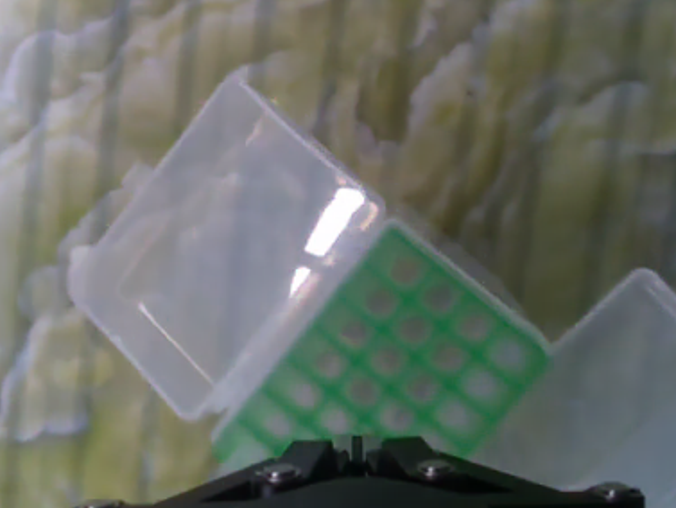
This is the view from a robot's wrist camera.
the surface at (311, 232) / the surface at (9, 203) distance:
0.173 m
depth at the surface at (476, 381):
0.326 m
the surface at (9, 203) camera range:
0.471 m
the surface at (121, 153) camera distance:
0.460 m
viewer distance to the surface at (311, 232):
0.454 m
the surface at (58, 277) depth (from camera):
0.475 m
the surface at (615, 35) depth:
0.425 m
